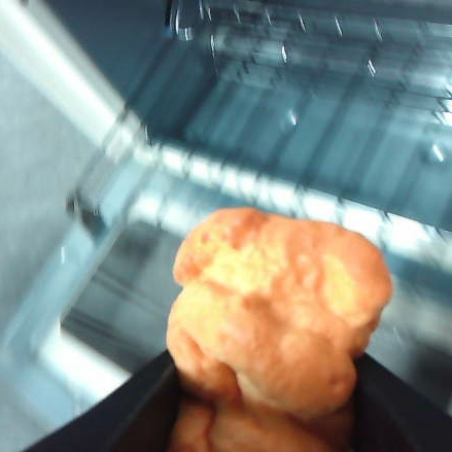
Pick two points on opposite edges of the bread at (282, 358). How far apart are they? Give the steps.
True size ~ 4.1 cm
Edge pixels: (166, 346), (355, 367)
Size in pixels = sqrt((355 - 166)**2 + (367 - 346)**2) = 190 px
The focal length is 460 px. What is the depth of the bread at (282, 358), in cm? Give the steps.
Depth = focal length * true size / size in pixels = 460 * 4.1 / 190 = 9.9 cm
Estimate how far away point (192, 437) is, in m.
0.10
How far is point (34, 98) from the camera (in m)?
0.47
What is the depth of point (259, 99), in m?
0.34
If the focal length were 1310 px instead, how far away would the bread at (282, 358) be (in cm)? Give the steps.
Depth = focal length * true size / size in pixels = 1310 * 4.1 / 190 = 28.3 cm
